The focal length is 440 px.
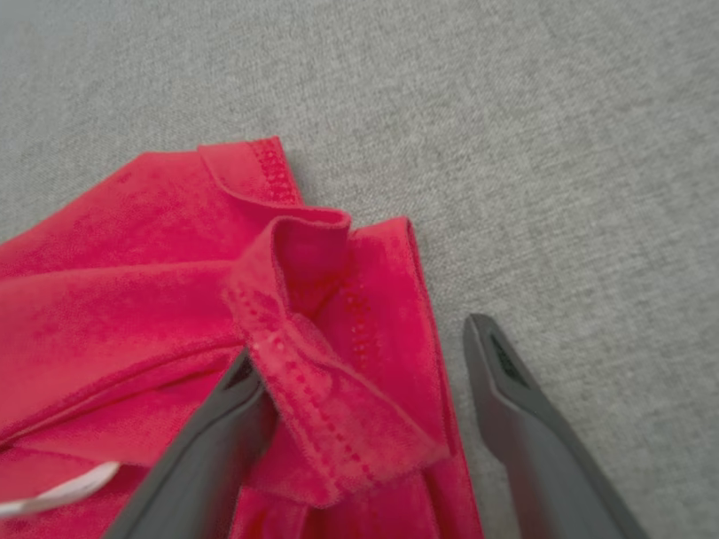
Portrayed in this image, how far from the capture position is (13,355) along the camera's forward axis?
4.64 inches

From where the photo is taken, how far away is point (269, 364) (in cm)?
8.3

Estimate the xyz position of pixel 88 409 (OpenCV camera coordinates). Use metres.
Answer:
(-0.068, 0.035, 0.108)

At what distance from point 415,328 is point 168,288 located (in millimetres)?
61

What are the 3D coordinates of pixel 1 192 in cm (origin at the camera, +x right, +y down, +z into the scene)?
(-13.4, -2.9, 16.5)

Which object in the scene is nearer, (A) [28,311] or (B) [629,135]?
(B) [629,135]

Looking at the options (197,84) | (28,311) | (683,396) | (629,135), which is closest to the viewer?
(683,396)

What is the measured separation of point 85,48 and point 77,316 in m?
0.14

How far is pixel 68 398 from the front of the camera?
109 mm

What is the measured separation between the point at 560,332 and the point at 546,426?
20 mm

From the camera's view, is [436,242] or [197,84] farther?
[197,84]

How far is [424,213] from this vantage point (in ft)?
0.34

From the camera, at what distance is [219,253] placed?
112 mm

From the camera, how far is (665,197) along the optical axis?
3.39 inches

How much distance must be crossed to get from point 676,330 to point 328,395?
65 mm

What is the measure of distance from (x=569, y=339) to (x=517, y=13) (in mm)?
87

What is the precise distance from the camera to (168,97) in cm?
14.8

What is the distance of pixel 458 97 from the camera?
0.11 m

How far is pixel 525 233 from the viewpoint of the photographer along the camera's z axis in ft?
0.30

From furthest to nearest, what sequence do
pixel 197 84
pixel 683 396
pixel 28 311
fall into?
pixel 197 84, pixel 28 311, pixel 683 396

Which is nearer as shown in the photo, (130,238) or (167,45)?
(130,238)

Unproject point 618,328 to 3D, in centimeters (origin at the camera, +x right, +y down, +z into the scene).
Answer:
(4.9, 1.1, 8.1)

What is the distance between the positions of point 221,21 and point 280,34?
1.18 inches
